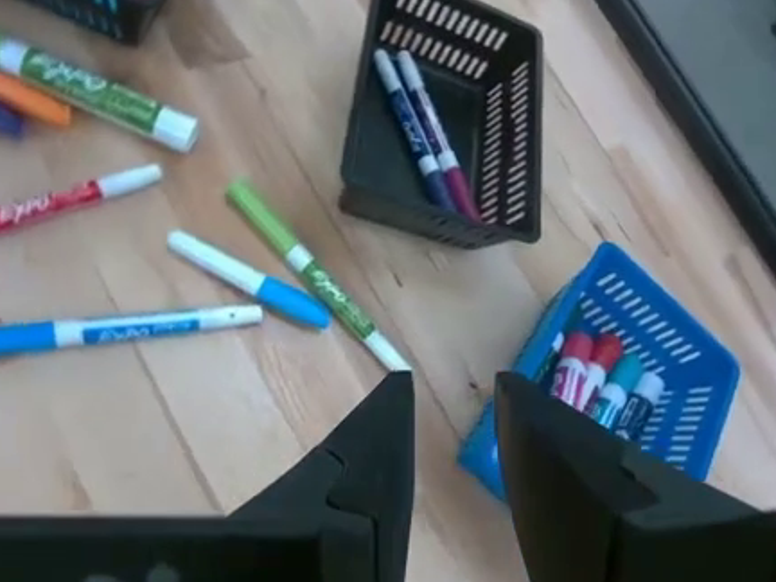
Printed on a clear overhead transparency and flipped over, which side of the green marker at 99,96 would the blue-capped white marker at 282,297 show up on, left or right?
Answer:
left
Reading the photo as a north-up map, which of the green marker at 99,96 or the blue-capped white marker at 282,297 would you reach first when walking in from its northern edge?
Answer:
the green marker
